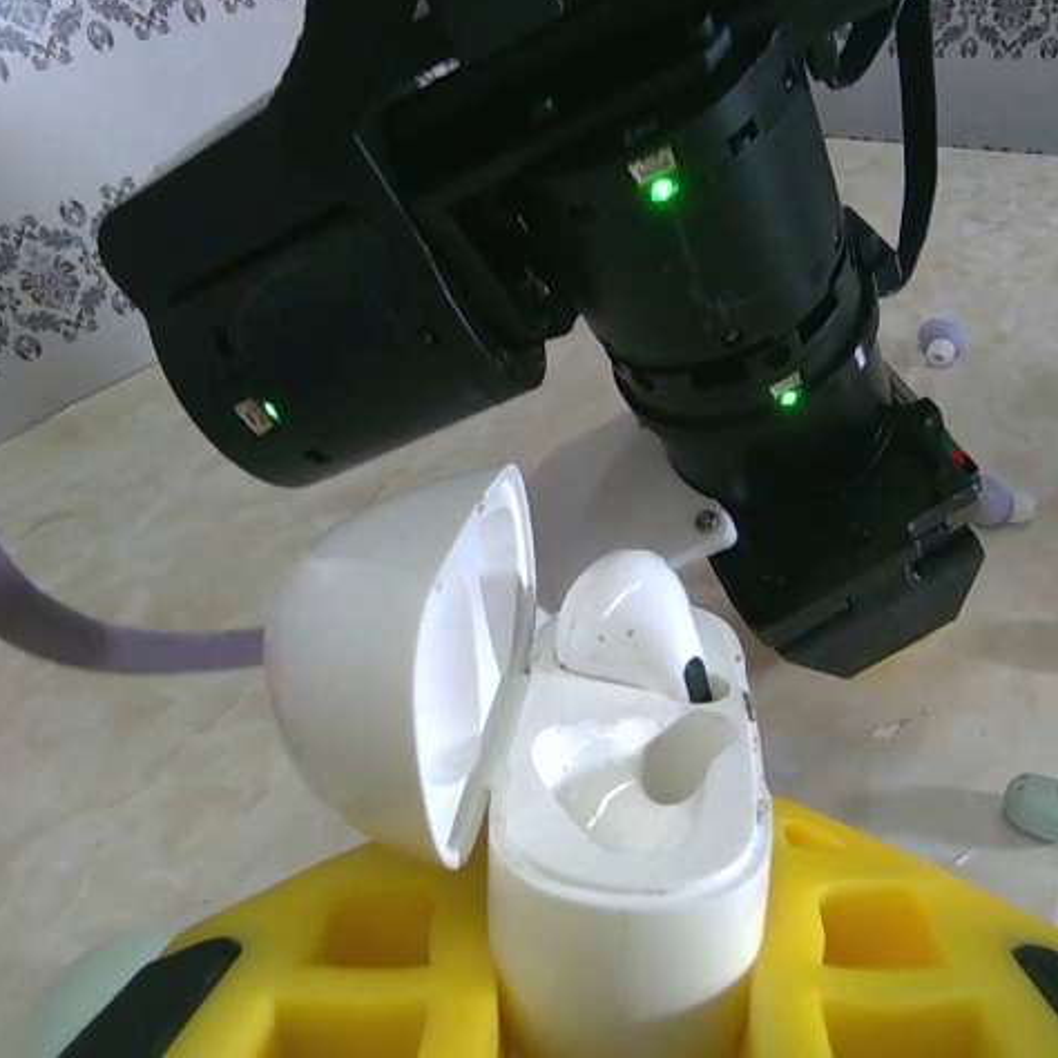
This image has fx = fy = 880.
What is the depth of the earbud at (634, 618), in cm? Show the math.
Physical size ≈ 1.2 cm
Opposite edges: (566, 602), (698, 633)
Size in pixels = √((698 − 566)² + (633 − 602)²) = 136 px
Depth = focal length × physical size / size in pixels = 880 × 1.2 / 136 = 7.8 cm
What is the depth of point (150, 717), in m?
0.318
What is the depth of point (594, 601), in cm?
7.8
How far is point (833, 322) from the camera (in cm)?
17.6
